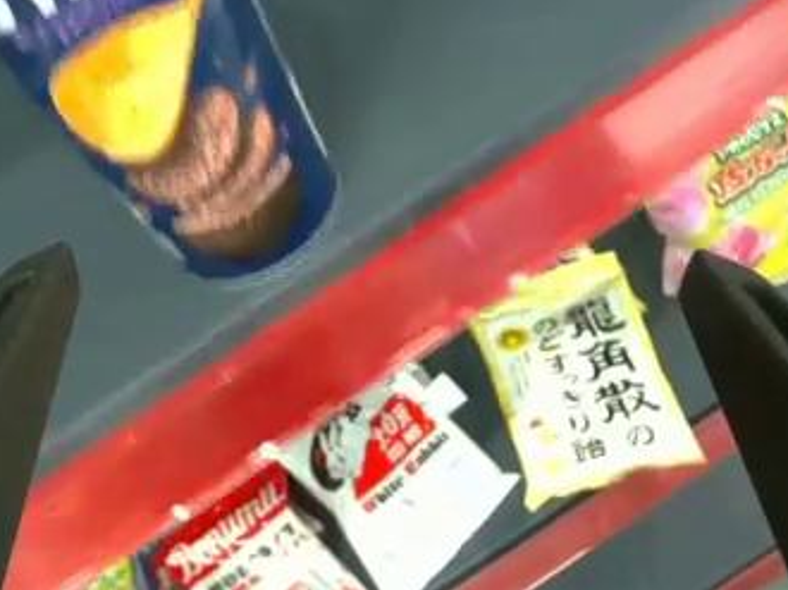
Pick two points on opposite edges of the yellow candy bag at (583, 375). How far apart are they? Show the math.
Physical size ≈ 12.5 cm
Endpoints: (499, 402), (654, 353)
Size in pixels = sqrt((654 - 499)^2 + (402 - 353)^2) = 163 px
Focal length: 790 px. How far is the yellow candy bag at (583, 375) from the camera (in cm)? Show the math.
Distance = focal length * physical size / size in pixels = 790 * 12.5 / 163 = 60.6 cm
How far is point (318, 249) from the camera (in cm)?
25.9
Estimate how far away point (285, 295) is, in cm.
25.7
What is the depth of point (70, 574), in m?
0.27
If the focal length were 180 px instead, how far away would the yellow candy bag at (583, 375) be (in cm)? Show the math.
Distance = focal length * physical size / size in pixels = 180 * 12.5 / 163 = 13.8 cm
